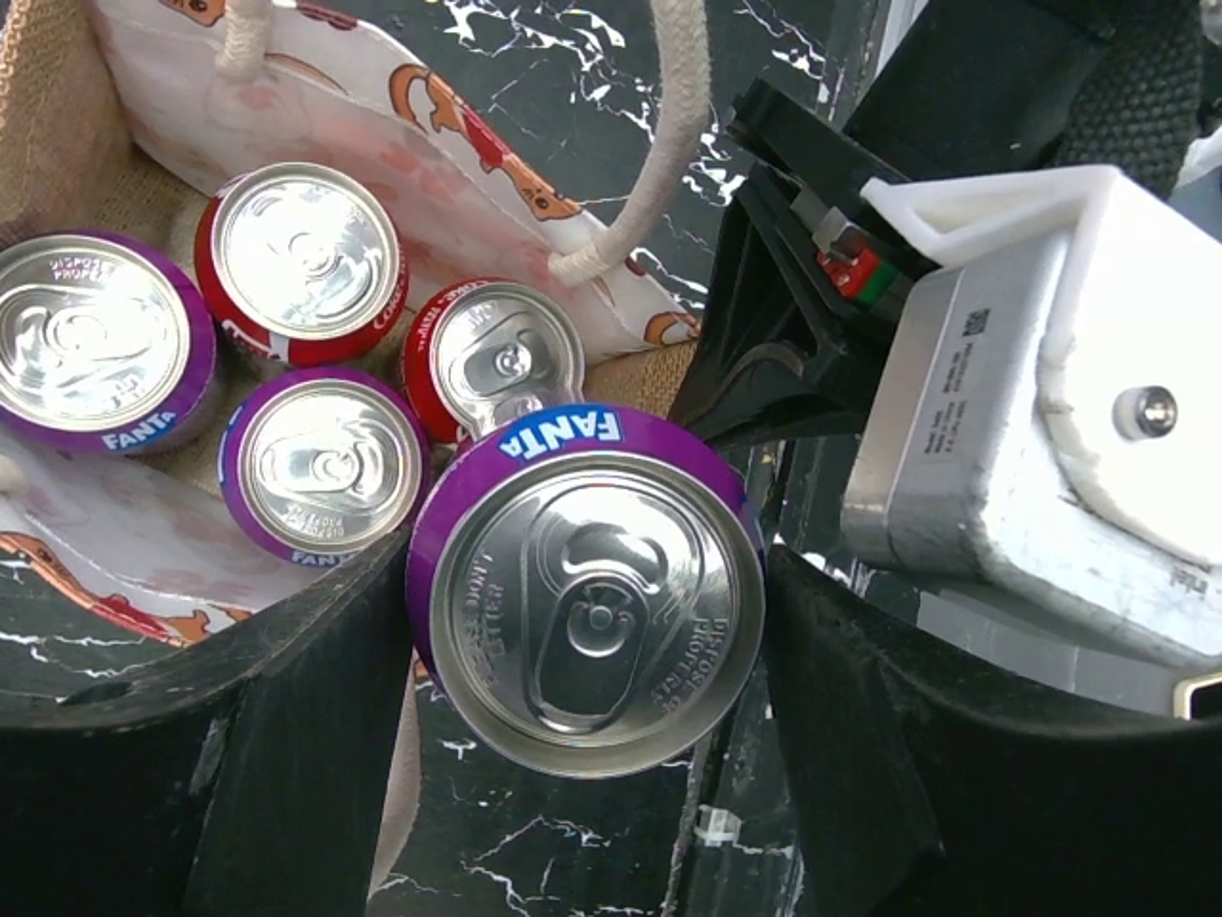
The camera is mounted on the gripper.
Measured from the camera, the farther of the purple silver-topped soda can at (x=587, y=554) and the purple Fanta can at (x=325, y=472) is the purple Fanta can.
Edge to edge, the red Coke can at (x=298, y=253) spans 6 cm.
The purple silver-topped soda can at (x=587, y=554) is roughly 6 cm across.
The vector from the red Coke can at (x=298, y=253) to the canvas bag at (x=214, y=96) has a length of 6 cm.
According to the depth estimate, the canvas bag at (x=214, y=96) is 23 cm from the camera.
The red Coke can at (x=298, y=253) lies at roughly 23 cm from the camera.
